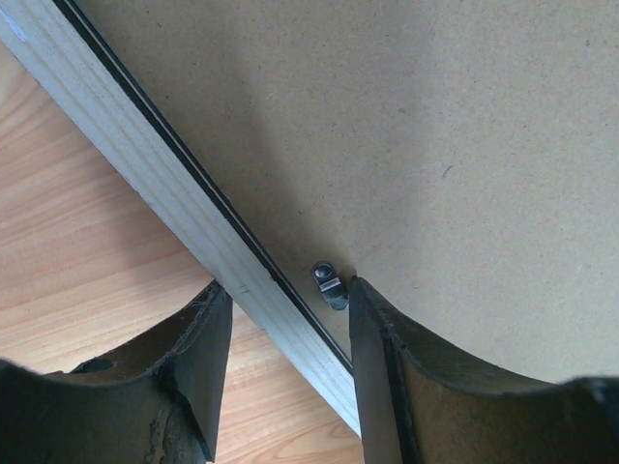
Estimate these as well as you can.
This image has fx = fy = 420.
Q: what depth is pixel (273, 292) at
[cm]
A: By my estimate, pixel (273, 292) is 14.0 cm from the camera.
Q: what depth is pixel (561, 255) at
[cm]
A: By my estimate, pixel (561, 255) is 16.1 cm from the camera.
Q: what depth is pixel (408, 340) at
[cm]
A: By my estimate, pixel (408, 340) is 9.0 cm from the camera.
